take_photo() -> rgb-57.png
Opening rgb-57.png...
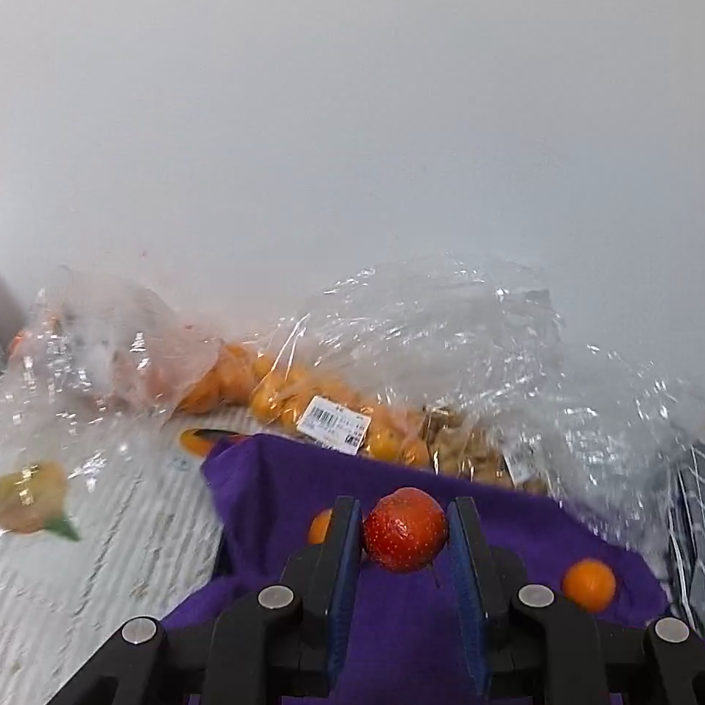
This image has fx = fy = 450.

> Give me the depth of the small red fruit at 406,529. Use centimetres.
About 10.9 centimetres.
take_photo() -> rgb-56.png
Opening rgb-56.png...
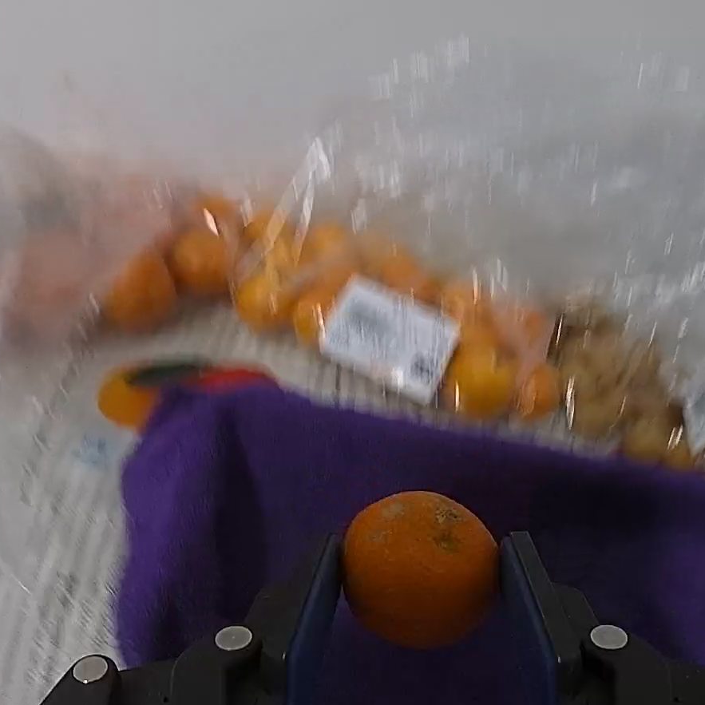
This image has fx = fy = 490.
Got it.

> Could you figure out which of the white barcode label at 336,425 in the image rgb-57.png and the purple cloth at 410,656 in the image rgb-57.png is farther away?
The white barcode label.
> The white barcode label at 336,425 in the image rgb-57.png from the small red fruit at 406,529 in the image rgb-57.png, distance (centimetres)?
About 29.0 centimetres.
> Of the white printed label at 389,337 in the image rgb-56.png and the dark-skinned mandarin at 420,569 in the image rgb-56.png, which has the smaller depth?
The dark-skinned mandarin.
